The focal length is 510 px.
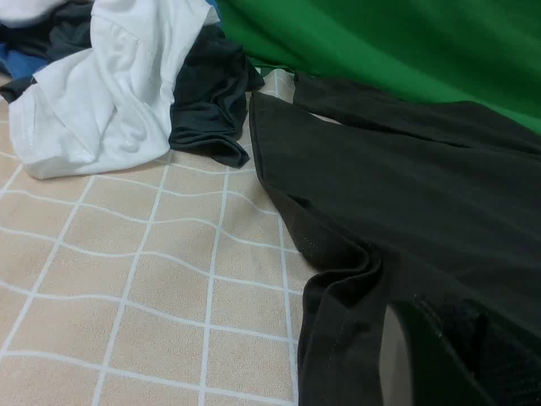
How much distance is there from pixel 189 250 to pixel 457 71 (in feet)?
1.45

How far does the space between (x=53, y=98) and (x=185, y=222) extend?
154 mm

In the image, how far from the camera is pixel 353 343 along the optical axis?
30.9cm

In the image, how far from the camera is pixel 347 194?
1.485ft

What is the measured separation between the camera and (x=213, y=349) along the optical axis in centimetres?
28.6

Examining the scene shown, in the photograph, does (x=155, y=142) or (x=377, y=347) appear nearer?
(x=377, y=347)

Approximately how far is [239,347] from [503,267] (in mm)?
225

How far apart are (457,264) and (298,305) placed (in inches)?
5.67

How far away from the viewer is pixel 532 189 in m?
0.51

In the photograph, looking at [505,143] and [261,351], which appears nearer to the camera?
[261,351]

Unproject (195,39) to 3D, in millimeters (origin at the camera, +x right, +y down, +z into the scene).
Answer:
(-72, -158, 492)

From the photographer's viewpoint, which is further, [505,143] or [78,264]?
[505,143]

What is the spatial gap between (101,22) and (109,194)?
0.17m

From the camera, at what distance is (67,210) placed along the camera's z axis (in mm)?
351

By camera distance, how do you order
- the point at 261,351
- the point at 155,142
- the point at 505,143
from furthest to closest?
the point at 505,143 > the point at 155,142 > the point at 261,351

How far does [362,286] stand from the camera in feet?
1.14

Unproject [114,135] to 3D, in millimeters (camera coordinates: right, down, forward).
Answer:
(-127, -55, 407)

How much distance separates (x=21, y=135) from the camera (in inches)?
14.93

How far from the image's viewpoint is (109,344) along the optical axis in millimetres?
272

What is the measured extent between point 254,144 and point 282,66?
19.7cm

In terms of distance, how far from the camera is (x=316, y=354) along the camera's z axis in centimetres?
29.6

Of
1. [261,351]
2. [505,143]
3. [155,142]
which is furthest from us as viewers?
[505,143]

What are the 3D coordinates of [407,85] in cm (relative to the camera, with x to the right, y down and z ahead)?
(16.6, -14.3, 63.8)
